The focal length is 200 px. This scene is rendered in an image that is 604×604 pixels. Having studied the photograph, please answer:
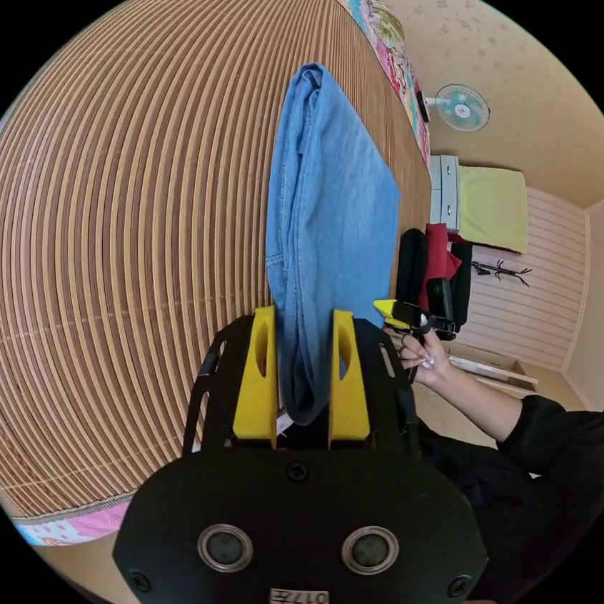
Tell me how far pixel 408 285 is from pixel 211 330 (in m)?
0.537

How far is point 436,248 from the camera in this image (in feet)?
1.579

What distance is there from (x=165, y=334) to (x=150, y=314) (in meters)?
0.017

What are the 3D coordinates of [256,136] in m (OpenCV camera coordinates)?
(-0.035, -0.128, 0.124)

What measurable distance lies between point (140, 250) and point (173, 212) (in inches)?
1.17

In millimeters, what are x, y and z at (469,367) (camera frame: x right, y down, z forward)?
(1628, 608, 1475)

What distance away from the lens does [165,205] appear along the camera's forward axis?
9.4 centimetres

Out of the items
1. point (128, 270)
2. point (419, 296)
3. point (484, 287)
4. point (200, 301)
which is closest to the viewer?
point (128, 270)

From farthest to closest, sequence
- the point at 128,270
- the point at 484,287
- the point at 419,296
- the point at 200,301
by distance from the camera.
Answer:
1. the point at 484,287
2. the point at 419,296
3. the point at 200,301
4. the point at 128,270

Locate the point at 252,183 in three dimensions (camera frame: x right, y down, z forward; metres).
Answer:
(-0.037, -0.089, 0.134)

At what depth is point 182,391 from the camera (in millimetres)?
123

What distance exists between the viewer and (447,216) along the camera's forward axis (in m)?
1.541

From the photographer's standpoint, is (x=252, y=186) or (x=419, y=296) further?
(x=419, y=296)

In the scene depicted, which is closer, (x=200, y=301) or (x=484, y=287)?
(x=200, y=301)

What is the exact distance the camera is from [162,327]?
10.8 cm

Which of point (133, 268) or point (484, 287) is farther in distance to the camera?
point (484, 287)

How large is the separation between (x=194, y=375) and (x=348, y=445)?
0.389 ft

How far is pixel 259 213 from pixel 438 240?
0.541 m

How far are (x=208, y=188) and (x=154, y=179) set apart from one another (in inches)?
1.43

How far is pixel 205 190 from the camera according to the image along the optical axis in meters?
0.111

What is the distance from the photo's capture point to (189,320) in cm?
12.2

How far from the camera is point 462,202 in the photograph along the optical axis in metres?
1.497

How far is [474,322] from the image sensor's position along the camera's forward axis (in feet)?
6.099
